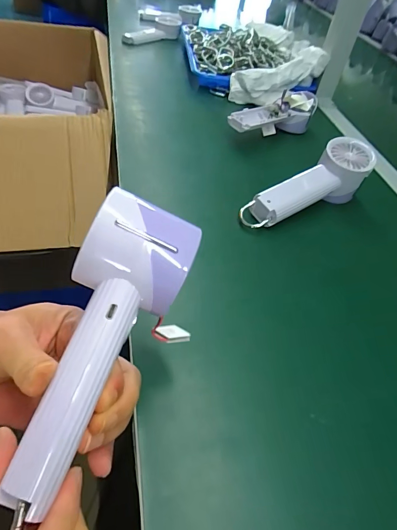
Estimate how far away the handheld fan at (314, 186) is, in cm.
42.7
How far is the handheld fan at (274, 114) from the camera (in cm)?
56.1
